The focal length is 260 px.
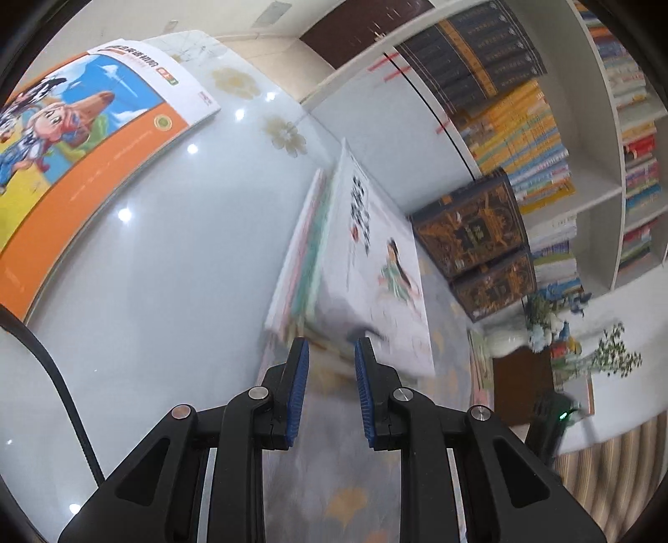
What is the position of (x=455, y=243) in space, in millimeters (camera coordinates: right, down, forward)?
(258, -72, 488)

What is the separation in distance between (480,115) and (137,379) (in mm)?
567

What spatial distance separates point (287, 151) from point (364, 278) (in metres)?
0.20

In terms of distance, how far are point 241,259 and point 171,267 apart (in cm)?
5.8

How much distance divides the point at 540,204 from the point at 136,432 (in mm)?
744

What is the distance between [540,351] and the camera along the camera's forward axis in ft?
2.14

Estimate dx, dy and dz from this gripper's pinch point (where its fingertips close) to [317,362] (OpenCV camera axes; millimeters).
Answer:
(-11, 32, 69)

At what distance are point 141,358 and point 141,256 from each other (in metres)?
0.07

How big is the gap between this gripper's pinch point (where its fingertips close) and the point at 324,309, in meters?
0.03

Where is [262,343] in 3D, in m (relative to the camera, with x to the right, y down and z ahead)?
(-0.050, 0.047, 0.181)

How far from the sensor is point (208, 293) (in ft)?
0.54

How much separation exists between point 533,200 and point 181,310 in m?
0.67

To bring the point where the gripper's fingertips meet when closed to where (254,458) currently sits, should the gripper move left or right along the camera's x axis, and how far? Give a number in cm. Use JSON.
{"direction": "left", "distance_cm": 2.0}

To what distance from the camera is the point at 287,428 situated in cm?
6.8

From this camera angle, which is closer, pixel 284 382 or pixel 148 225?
pixel 284 382

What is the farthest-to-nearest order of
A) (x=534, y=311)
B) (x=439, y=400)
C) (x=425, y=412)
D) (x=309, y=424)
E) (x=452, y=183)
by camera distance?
(x=534, y=311), (x=452, y=183), (x=439, y=400), (x=309, y=424), (x=425, y=412)

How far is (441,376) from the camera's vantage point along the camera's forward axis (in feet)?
1.25

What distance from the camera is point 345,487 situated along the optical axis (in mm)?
175

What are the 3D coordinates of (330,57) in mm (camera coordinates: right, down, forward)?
(-13, -2769, 2333)

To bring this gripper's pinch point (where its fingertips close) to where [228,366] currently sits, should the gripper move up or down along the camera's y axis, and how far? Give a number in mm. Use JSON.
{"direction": "down", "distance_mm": 24}

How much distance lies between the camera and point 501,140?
14.20 inches

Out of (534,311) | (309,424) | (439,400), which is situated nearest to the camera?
(309,424)

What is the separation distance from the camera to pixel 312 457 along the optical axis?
0.547 ft

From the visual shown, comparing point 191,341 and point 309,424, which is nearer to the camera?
point 191,341

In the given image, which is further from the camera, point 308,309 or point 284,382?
point 308,309

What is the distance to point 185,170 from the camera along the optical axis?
0.579 feet

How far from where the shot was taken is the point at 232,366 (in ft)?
0.52
